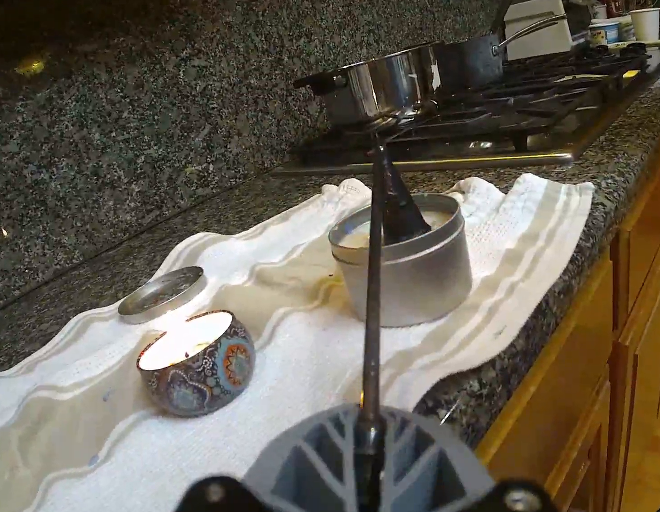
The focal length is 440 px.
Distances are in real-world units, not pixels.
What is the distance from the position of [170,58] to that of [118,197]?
238mm

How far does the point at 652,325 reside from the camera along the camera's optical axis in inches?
24.23

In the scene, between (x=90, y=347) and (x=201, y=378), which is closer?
(x=201, y=378)

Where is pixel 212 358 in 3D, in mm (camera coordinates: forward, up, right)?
(218, -51, -59)

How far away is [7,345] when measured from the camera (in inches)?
17.36

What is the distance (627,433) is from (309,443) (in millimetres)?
731

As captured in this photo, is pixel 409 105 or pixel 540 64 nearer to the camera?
pixel 409 105

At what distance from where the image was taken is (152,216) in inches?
27.93

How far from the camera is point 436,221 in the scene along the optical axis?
27.4cm

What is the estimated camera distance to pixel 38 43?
57.1cm

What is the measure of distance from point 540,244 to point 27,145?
65.0cm

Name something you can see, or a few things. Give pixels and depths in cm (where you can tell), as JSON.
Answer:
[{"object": "rod", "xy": [371, 315]}, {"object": "tin", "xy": [407, 271], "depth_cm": 23.0}]

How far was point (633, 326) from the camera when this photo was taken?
1.670 feet

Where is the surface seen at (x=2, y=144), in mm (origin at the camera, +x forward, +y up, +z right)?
(559, 154, -441)

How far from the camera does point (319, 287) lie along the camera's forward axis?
32.2 cm

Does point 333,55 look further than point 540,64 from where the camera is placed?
No

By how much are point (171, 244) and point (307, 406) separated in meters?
0.43

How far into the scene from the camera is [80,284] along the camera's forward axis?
1.826 ft
